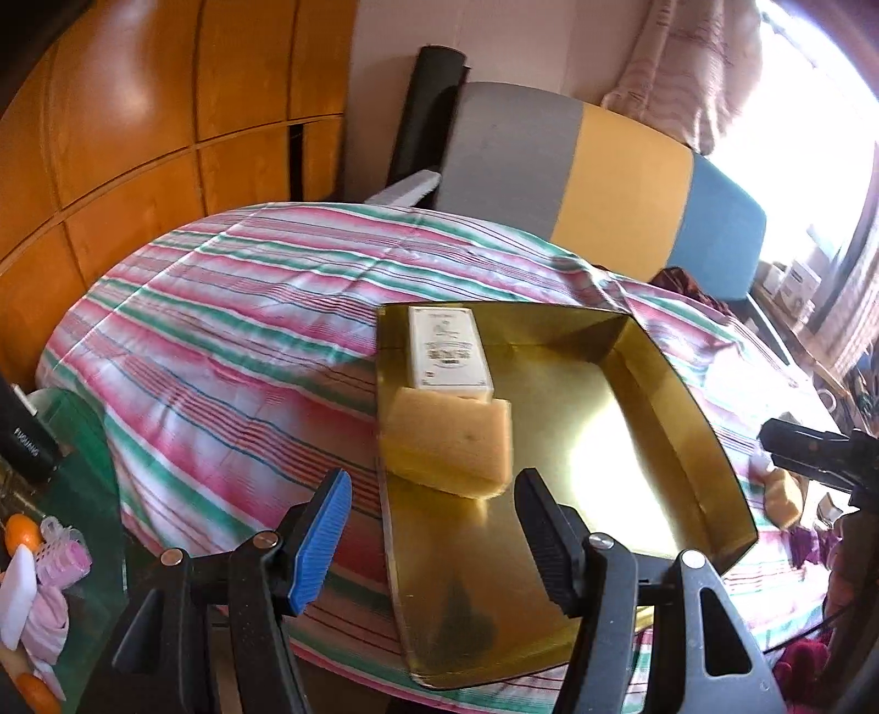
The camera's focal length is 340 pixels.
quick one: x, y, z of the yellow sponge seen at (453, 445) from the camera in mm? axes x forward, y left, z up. (188, -12, -35)
